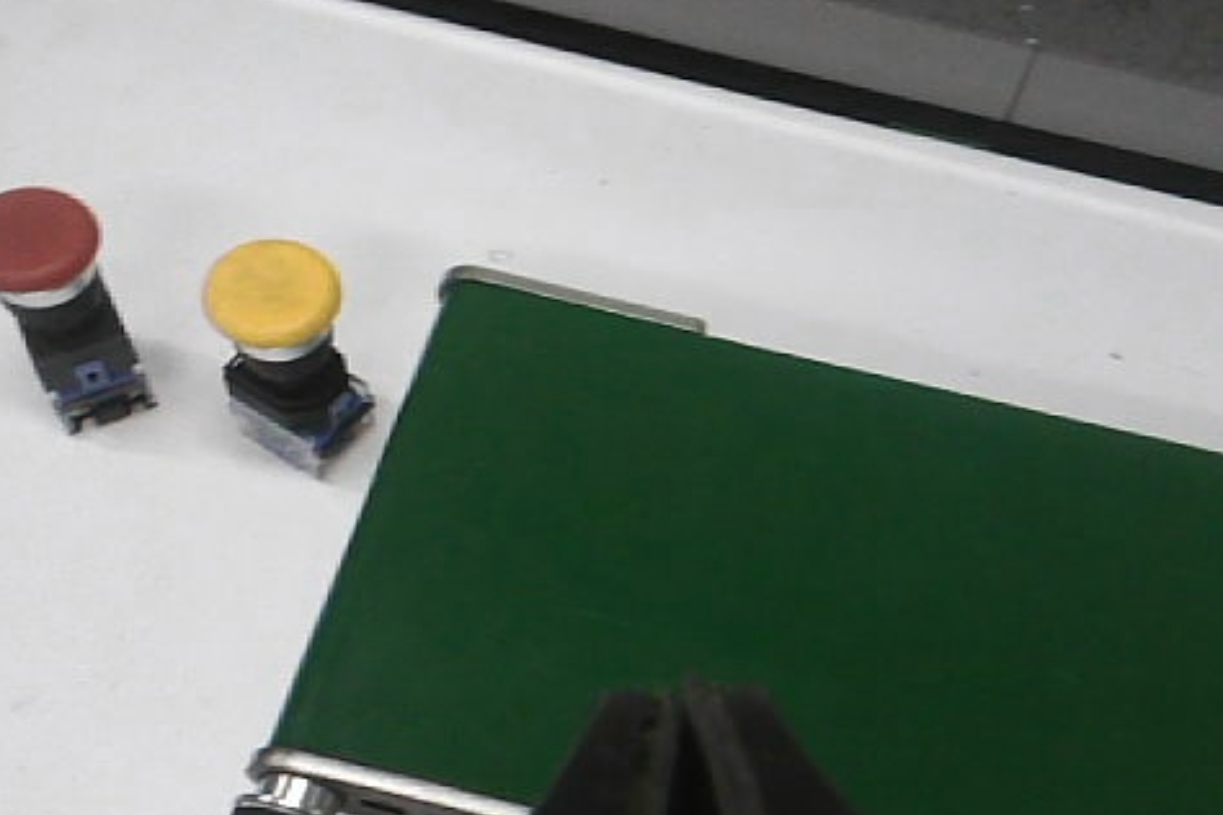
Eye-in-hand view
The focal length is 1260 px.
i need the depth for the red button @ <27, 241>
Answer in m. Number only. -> 0.359
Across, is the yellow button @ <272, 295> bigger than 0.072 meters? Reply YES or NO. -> NO
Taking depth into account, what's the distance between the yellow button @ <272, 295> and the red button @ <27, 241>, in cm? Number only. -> 7.0
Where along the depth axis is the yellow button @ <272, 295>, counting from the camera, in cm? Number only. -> 35.8
